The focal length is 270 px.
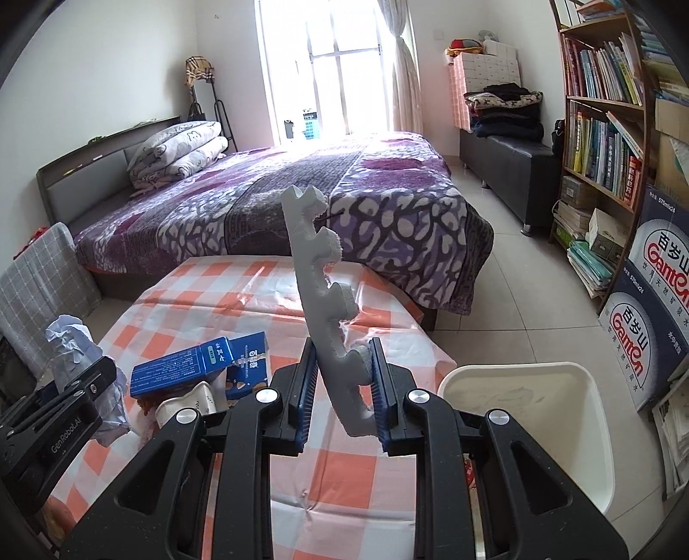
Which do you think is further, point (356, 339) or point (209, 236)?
point (209, 236)

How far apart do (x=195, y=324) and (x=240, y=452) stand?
0.401m

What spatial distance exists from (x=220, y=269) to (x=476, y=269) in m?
0.552

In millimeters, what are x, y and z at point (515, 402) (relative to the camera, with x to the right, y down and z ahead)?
(241, 172, 291)

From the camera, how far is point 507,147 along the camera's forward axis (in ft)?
3.275

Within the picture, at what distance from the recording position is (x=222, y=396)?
27.9 centimetres

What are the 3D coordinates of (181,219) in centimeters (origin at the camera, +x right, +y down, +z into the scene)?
(-45.9, -17.3, 63.3)

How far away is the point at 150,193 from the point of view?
1291mm

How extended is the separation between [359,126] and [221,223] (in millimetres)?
2180

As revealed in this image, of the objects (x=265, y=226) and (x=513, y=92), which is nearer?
(x=265, y=226)

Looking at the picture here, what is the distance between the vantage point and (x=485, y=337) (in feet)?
2.038

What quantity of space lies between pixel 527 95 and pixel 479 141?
51.2 cm

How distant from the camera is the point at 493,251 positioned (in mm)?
938

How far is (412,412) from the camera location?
0.073 metres

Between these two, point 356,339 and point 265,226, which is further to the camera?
point 265,226

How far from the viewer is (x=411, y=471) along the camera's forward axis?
194 mm

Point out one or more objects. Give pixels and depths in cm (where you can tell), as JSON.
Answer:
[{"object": "notched white foam strip", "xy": [323, 293], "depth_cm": 11.4}, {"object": "white bin", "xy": [594, 431]}]

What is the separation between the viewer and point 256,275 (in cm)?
48.2
